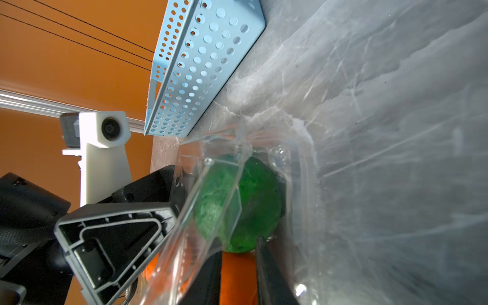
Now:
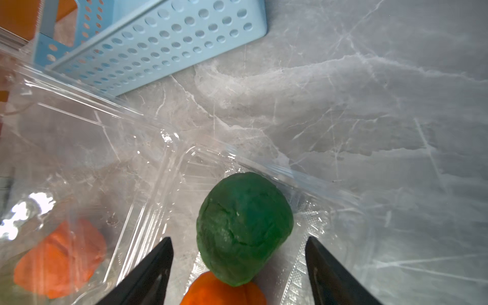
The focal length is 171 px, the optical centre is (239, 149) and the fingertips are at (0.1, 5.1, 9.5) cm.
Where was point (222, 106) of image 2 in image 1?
[244, 103]
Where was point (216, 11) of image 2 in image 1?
[214, 31]
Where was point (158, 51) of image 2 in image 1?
[195, 84]
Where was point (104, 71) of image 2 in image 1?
[171, 119]
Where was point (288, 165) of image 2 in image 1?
[303, 127]
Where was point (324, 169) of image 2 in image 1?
[342, 113]
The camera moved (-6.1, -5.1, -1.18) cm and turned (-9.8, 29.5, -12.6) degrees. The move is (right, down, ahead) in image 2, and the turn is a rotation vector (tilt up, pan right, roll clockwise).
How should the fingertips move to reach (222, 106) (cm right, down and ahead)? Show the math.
Match in image 1: (244, 103)
Lens distortion: small
Without the rotation = (244, 103) rotated by (9.8, -29.5, 12.6) degrees = (163, 54)
Shift in x = 163 − 222 = -59 px
Pixels from centre = 163 − 239 = -76 px
Depth = (focal length × move right − pixels from centre × move ahead) ÷ shift = (171 × (-6.1) − (-76) × (-1.18)) ÷ (-59) = (-1043.1 − 89.68) ÷ (-59) = -1132.78 ÷ (-59) = 19.2 cm
Right of the camera ≈ -1.9 cm
Down from the camera ≈ -4.6 cm
Offset = (right, down, depth) − fingertips = (-1.9, -4.6, 19.2) − (0.1, 5.1, 9.5) = (-2.0, -9.7, 9.7) cm
Would closing now pinch that exact spot? no
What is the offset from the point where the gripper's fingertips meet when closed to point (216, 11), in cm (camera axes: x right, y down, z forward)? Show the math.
Match in image 1: (214, 31)
Lens distortion: small
Without the rotation = (214, 31) rotated by (9.8, -29.5, 12.6) degrees = (138, -69)
Shift in y = -69 − 11 = -80 px
Pixels from centre = -69 − 149 = -218 px
Depth = (focal length × move down − pixels from centre × move ahead) ÷ shift = (171 × (-5.1) − (-218) × (-1.18)) ÷ (-80) = (-872.1 − 257.24) ÷ (-80) = -1129.34 ÷ (-80) = 14.1 cm
Right of the camera ≈ -1.9 cm
Down from the camera ≈ -10.7 cm
Offset = (right, down, depth) − fingertips = (-1.9, -10.7, 14.1) − (0.1, 5.1, 9.5) = (-2.0, -15.8, 4.6) cm
Would closing now pinch that exact spot? no
